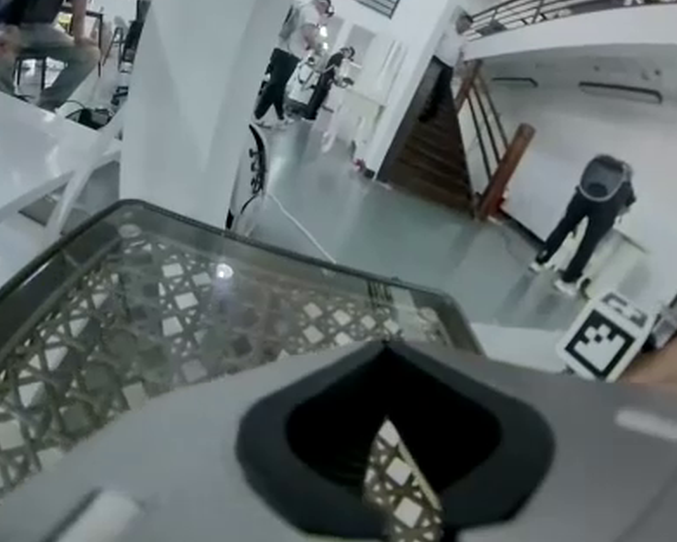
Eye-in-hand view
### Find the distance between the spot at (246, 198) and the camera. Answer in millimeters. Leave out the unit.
862

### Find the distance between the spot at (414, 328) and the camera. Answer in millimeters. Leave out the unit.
417

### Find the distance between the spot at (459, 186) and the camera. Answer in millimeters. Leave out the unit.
3024

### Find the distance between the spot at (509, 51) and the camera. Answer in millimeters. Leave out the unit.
2398

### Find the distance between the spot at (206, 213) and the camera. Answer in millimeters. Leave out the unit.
624

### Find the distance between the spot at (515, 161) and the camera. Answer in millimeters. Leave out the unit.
2454

